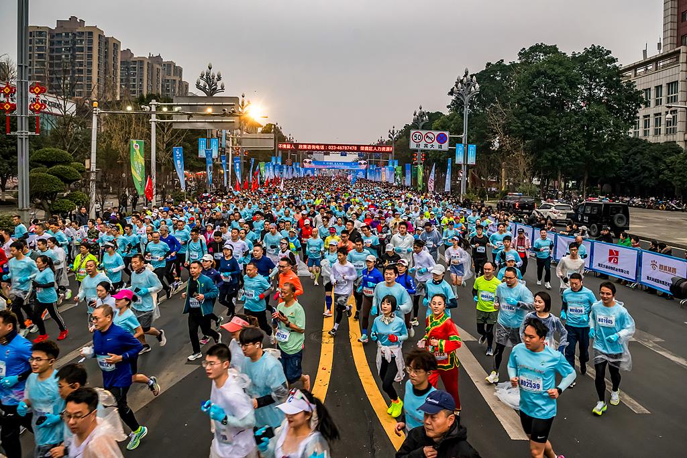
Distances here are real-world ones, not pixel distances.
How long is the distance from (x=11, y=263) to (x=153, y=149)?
66.3ft

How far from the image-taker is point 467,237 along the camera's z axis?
64.1 feet

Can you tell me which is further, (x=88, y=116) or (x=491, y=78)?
(x=491, y=78)

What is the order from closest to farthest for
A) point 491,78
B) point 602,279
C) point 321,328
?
point 321,328
point 602,279
point 491,78

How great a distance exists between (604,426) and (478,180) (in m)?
76.1

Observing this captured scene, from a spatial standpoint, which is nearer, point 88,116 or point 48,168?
point 48,168

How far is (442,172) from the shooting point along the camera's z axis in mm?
79750

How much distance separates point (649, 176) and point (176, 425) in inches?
2417

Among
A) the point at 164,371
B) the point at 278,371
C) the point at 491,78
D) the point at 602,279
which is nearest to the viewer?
the point at 278,371

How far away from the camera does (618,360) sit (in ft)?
21.3

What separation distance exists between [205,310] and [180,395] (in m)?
1.48

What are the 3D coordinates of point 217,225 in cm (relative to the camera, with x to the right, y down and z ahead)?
(-416, -11, 1789)

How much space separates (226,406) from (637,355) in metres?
7.82

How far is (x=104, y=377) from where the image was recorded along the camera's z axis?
5.61 metres

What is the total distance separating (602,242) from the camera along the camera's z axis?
17453mm

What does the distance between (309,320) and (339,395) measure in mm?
3849

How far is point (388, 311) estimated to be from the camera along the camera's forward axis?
617 centimetres

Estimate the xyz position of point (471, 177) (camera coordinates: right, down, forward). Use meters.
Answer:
(18.16, -7.30, 76.81)

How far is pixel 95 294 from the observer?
8805 millimetres

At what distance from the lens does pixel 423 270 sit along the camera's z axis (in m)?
10.3

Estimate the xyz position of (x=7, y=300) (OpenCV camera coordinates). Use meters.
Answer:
(-4.86, 1.04, 7.85)

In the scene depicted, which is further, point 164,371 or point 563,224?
point 563,224

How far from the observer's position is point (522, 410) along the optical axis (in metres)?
5.12
